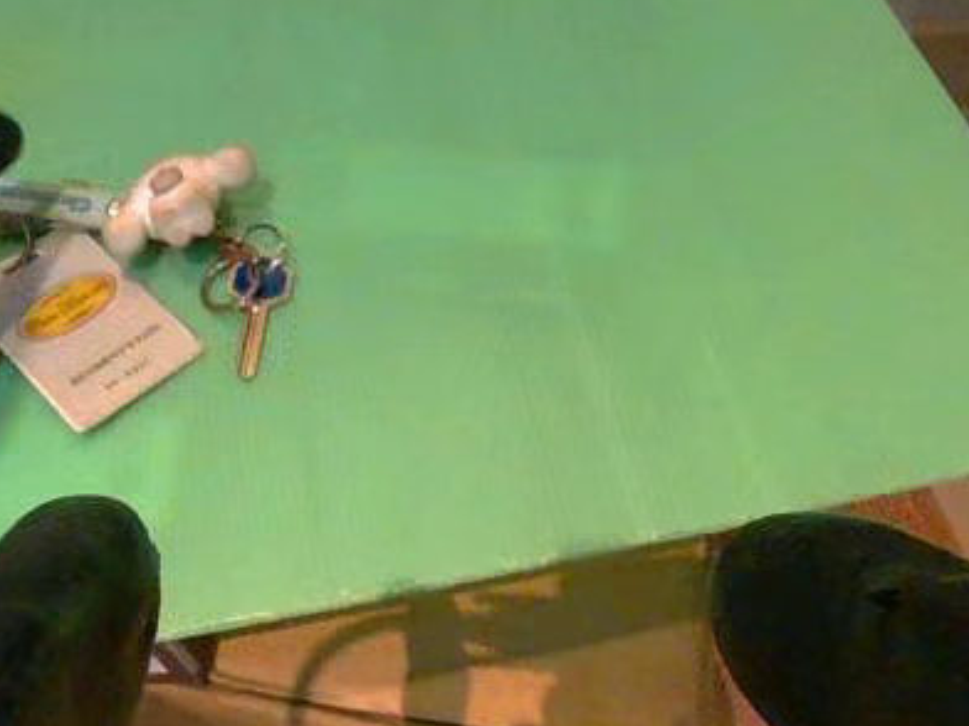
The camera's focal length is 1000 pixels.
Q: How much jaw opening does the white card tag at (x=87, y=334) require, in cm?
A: 4.8
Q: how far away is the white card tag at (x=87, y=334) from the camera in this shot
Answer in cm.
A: 33.1
